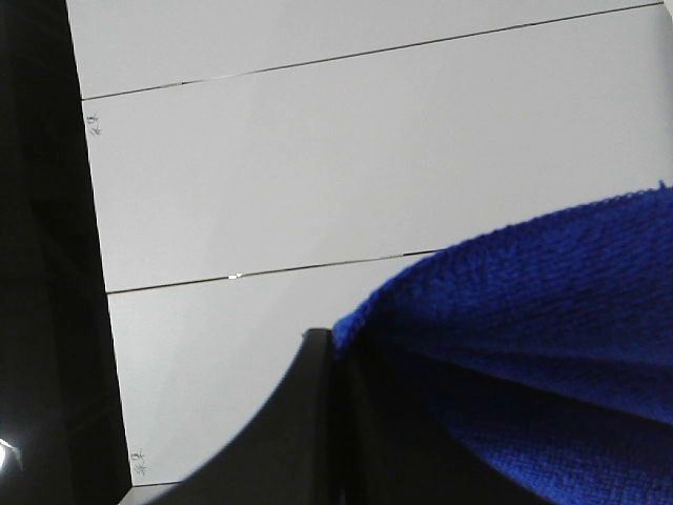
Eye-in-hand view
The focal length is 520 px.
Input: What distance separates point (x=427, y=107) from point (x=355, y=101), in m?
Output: ~0.14 m
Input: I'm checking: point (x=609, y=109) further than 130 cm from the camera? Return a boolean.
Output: False
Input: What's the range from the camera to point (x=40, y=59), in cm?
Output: ~295 cm
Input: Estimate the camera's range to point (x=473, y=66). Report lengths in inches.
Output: ~39 in
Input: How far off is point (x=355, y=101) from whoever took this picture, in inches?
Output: ~41 in
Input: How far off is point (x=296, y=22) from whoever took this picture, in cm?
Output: ~104 cm
